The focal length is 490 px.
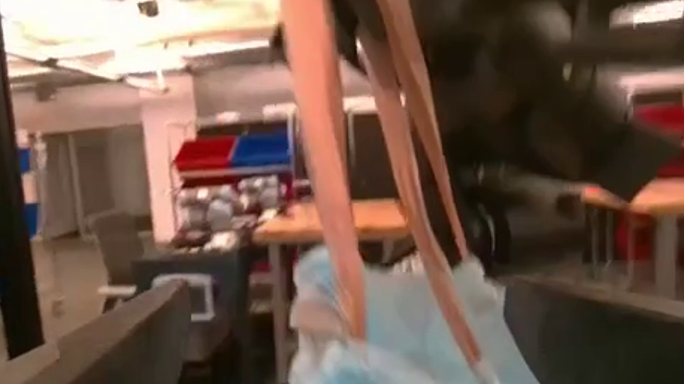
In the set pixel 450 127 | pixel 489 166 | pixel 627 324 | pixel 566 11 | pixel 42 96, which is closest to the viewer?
pixel 627 324

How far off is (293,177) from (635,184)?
3.855 m

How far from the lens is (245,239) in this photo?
8.207 feet

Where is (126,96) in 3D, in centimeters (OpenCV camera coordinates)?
(-235.3, -104.1, 509.5)

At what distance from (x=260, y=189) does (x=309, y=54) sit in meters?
3.248

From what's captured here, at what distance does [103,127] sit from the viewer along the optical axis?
16.607 ft

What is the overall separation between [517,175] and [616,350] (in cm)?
18.6

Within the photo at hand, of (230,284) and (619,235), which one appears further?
(619,235)

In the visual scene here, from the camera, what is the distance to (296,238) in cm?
236.1

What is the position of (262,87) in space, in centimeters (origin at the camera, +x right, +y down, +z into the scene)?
(-87.2, -112.3, 519.5)

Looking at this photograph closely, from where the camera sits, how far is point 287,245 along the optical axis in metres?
2.526

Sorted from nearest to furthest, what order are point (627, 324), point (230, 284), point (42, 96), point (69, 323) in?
point (627, 324), point (230, 284), point (69, 323), point (42, 96)

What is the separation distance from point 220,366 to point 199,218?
2.801 ft

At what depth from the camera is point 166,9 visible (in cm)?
448.5

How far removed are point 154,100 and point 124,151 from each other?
64.6cm

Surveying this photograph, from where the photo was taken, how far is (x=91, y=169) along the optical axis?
504.0 cm

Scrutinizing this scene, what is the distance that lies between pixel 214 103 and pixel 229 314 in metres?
3.280

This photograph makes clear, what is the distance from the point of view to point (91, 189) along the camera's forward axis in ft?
16.538

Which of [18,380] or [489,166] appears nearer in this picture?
[18,380]

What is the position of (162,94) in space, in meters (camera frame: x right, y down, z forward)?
(-1.969, -1.058, 5.149)

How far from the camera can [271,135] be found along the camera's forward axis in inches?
170.21

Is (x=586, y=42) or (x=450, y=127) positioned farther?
(x=450, y=127)

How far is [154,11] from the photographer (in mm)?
4408
